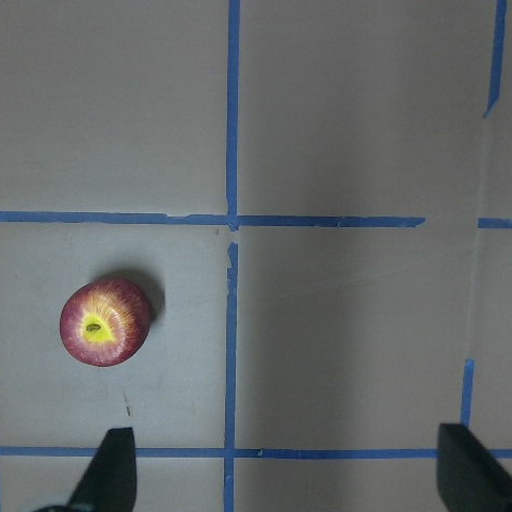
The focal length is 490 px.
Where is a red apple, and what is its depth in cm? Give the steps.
Location: (106, 319)
Edges: (60, 322), (149, 322)
Apparent size = 149 - 60 = 89 px
Real size ≈ 7.6 cm
Distance = focal length × real size / apparent size = 490 × 7.6 / 89 = 41.8 cm
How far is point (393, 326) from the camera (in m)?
0.489
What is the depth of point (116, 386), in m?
0.496
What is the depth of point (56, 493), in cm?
51.0
